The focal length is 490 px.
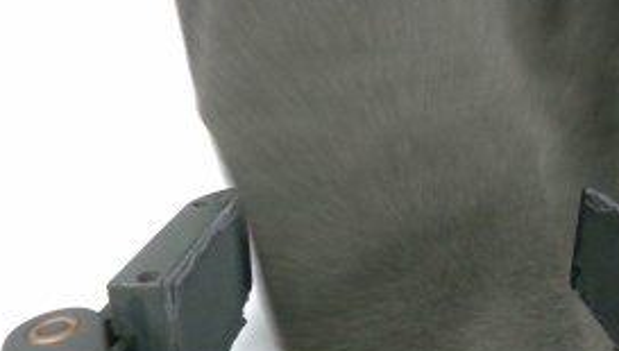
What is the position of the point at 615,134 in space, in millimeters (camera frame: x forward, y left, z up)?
(177, -119, 16)

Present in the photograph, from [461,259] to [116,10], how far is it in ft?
0.433

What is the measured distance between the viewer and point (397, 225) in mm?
126

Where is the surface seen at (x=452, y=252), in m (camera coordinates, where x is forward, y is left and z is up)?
(0.137, -0.041, -0.022)

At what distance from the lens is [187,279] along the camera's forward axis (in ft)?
0.239

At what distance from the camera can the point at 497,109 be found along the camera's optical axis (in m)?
0.151

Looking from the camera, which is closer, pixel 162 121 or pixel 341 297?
pixel 341 297

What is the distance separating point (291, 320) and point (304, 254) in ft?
0.053

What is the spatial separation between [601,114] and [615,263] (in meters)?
0.119

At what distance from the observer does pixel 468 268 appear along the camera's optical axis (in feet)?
0.459

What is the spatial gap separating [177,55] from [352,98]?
0.230 ft

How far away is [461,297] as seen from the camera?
137 millimetres

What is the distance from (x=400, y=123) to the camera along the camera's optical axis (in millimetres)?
130

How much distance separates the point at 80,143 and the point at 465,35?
0.120m

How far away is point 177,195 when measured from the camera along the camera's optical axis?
6.20 inches

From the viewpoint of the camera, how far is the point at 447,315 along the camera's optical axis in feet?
0.438

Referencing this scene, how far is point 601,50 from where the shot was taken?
17.8cm

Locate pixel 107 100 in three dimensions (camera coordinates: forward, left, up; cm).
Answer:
(15.8, 6.0, 2.3)

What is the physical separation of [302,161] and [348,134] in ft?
0.047
